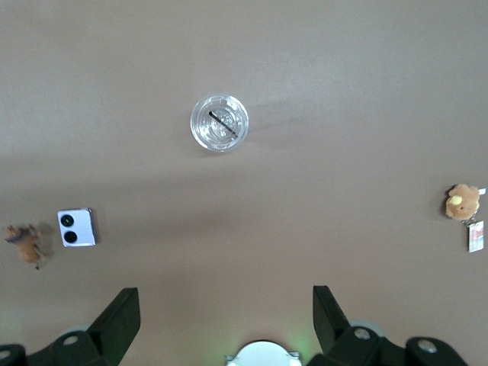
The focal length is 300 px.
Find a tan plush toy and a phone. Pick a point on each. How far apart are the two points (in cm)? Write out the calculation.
Tan plush toy: pixel (461, 205), depth: about 62.9 cm
Phone: pixel (77, 224), depth: about 66.6 cm
Difference in the image plane: about 84.9 cm
Depth difference = 66.6 - 62.9 = 3.7 cm
Distance = sqrt(difference in the image plane^2 + depth difference^2) = sqrt(84.9^2 + 3.7^2) = 85.0 cm
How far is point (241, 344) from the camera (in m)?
0.74
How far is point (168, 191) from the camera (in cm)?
66.6
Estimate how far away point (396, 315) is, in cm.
71.5
